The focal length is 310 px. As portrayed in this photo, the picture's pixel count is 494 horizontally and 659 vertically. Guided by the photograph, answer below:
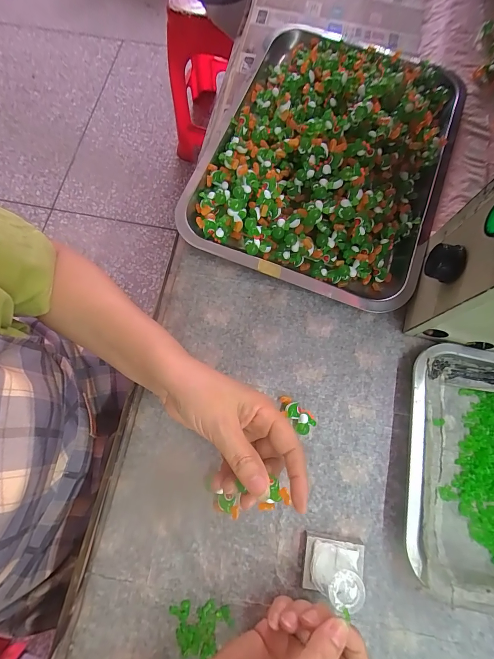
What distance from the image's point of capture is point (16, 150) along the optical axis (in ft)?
4.371

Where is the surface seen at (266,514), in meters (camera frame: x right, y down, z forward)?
(0.017, 0.167, 0.284)

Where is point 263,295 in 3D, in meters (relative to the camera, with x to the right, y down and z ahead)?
(0.018, -0.037, 0.342)

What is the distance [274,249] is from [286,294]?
0.053 meters

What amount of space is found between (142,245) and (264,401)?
112.8cm

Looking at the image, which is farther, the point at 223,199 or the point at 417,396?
the point at 223,199

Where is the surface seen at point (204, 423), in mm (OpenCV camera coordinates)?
(-30, 67, 224)

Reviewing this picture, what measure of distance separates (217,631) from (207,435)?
177 millimetres

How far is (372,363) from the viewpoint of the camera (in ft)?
1.062

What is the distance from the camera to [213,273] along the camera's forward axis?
346 mm

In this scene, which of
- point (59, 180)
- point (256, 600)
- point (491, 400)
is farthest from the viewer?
point (59, 180)

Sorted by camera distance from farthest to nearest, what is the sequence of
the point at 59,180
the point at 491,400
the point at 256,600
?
1. the point at 59,180
2. the point at 491,400
3. the point at 256,600

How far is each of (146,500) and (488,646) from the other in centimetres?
31.0

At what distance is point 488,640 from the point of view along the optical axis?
0.856 feet

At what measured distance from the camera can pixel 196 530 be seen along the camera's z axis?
0.916ft

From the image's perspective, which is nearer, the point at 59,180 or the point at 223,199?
the point at 223,199

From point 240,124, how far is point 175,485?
403 millimetres

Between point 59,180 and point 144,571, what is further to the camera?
point 59,180

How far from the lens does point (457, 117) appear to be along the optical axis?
0.383 metres

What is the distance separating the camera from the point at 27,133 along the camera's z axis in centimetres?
135.8

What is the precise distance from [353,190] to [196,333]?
0.210 m

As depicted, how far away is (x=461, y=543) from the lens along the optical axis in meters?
0.276

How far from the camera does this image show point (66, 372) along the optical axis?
367 mm
